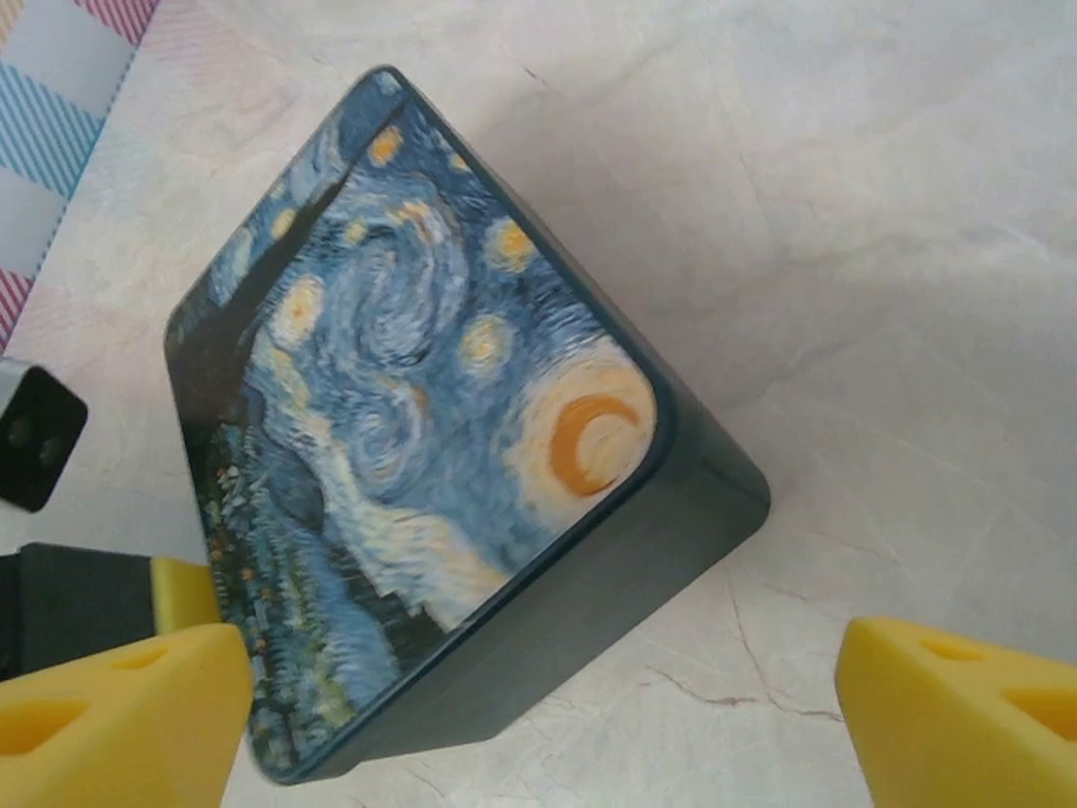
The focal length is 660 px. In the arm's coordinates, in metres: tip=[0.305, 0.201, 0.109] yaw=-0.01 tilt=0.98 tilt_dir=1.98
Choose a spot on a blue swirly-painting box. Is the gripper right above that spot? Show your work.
Blue swirly-painting box: pixel (458, 478)
Going straight down, the gripper lands at: (740, 668)
Gap right in the picture ≈ -0.033 m
Gap up in the picture ≈ 0.038 m
Picture right, in the arm's axes = (cos(yaw), sin(yaw)) = (cos(-0.01), sin(-0.01)) = (1.000, -0.010)
Picture up, in the arm's axes = (-sin(yaw), cos(yaw)) = (0.010, 1.000)
Move = gap right · picture right + gap up · picture up = -0.033 · (1.000, -0.010) + 0.038 · (0.010, 1.000) = (-0.033, 0.038) m
New position = tip + move = (0.305, 0.201) + (-0.033, 0.038) = (0.272, 0.239) m
Distance to move = √((-0.033)² + 0.038²) = 0.050 m
Lined up (within 0.02 m)? 0.050 ≥ 0.02, so no
